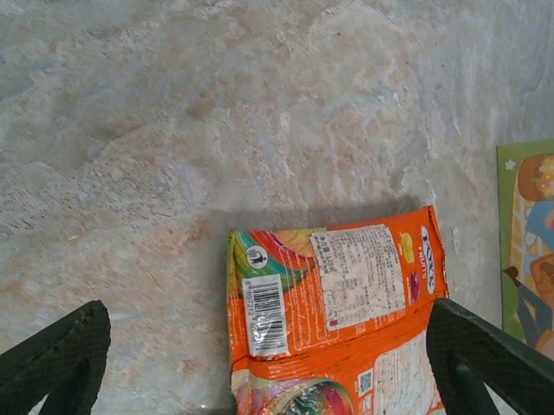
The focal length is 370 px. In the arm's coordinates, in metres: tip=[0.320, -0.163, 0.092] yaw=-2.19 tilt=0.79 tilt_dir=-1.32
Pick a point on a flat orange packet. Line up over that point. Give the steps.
Flat orange packet: at (340, 286)
Spot straight below the gripper: (164, 281)
Offset right in the picture ≈ 0.080 m
Offset up in the picture ≈ -0.006 m
Picture right, in the arm's axes = (cos(yaw), sin(yaw)) = (cos(-2.19), sin(-2.19)) = (-0.580, -0.814)
Picture up, in the arm's axes = (-sin(yaw), cos(yaw)) = (0.814, -0.580)
Move = offset right · picture right + offset up · picture up = 0.080 · (-0.580, -0.814) + (-0.006) · (0.814, -0.580) = (-0.051, -0.062) m
New position = tip + move = (0.320, -0.163) + (-0.051, -0.062) = (0.269, -0.225) m
Length of the move = √((-0.051)² + (-0.062)²) = 0.080 m
Lined up before the move (within 0.02 m)? 0.080 ≥ 0.02, so no
